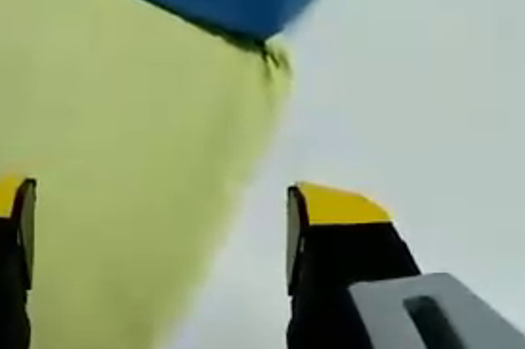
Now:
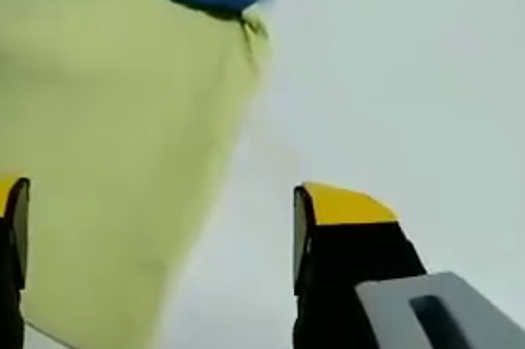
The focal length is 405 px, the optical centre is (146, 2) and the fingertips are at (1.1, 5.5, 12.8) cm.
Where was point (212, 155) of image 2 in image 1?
[226, 186]
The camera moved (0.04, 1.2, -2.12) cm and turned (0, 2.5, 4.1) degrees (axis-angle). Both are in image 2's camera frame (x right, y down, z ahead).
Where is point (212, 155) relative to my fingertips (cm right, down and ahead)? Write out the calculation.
In image 1: (226, 186)
Lens distortion: too large to triangulate
Depth ≈ 20.9 cm
Right of the camera ≈ 3.6 cm
Down from the camera ≈ 8.4 cm
Offset = (right, down, depth) − fingertips = (3.6, 8.4, 20.9) − (1.1, 5.5, 12.8) = (2.5, 2.9, 8.1) cm
Would the fingertips close on that exact spot? no
